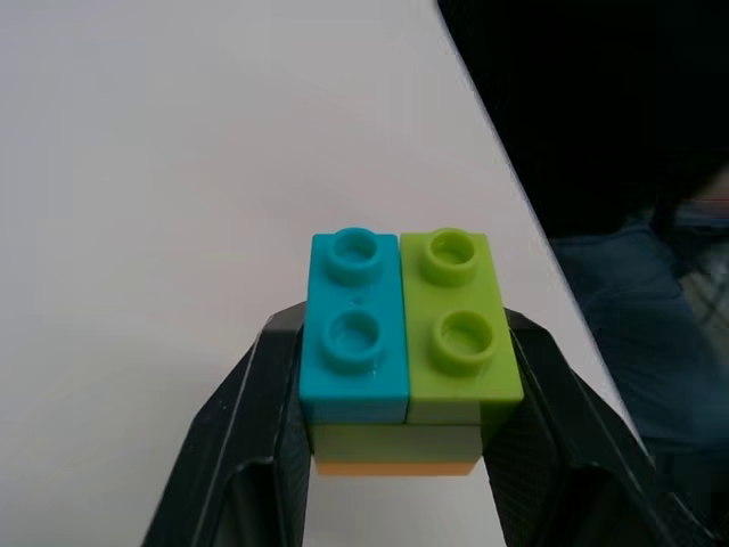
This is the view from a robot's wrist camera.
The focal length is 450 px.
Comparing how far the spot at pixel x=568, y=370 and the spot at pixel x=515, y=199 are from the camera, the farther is the spot at pixel x=515, y=199.
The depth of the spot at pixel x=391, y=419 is 70 mm.
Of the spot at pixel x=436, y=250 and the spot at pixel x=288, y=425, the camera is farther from the spot at pixel x=436, y=250.
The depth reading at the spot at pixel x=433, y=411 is 67 mm.
